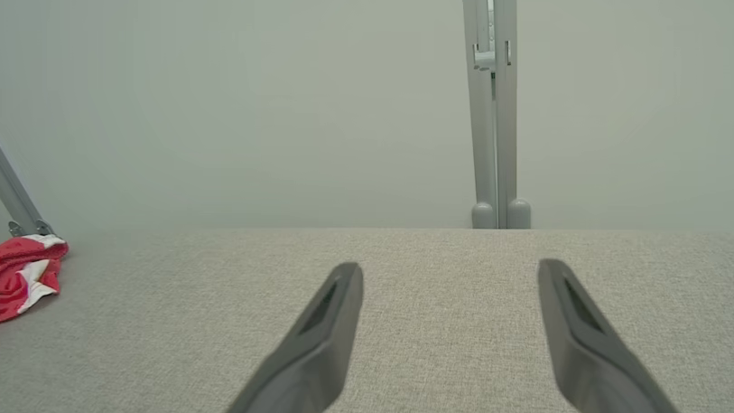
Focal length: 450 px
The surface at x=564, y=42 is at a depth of 60.9 cm.
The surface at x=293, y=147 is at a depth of 79.8 cm.
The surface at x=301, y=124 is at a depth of 77.5 cm.
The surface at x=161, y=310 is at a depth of 39.6 cm.
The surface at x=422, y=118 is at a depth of 71.3 cm.
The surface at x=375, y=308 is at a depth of 34.0 cm.
